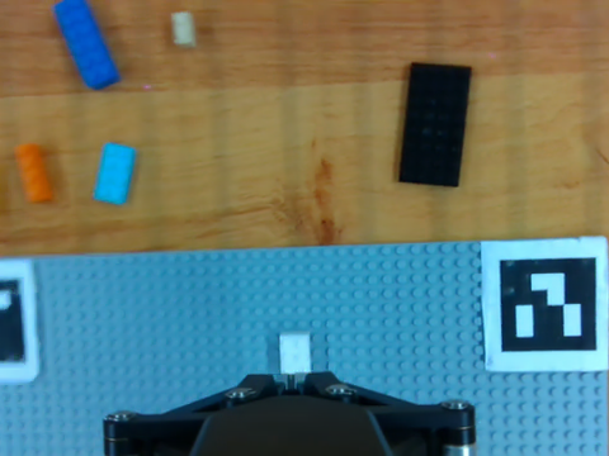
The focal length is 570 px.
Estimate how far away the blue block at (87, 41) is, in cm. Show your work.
Physical span ~ 1.8 cm
Endpoints: (70, 50), (100, 36)
Span in the image = sqrt((100 - 70)**2 + (50 - 36)**2) = 33 px
Depth = focal length * physical span / span in the image = 570 * 1.8 / 33 = 31.1 cm
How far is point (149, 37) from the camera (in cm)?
31.8
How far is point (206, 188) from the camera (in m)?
0.322
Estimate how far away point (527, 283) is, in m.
0.311
